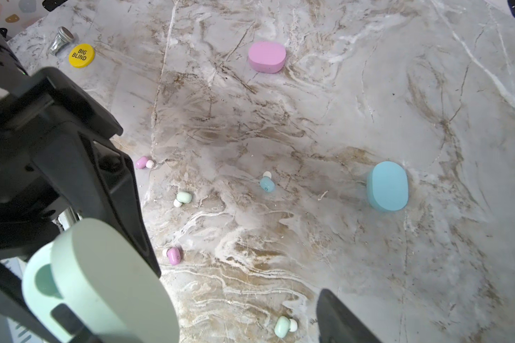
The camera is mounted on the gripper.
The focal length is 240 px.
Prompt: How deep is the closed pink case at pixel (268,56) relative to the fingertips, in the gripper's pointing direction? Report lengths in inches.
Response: ~13.4 in

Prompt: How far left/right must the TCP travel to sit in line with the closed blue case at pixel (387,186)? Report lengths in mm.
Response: 200 mm right

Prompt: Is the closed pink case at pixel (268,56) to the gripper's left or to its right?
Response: Right

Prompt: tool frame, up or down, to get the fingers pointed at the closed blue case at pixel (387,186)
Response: Down

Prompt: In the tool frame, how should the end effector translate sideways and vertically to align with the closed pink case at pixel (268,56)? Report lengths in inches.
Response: 2.6 in right, then 2.8 in up

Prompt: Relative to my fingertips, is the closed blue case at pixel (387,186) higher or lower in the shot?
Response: Higher

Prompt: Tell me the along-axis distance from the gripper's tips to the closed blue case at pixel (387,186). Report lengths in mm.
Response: ~191 mm

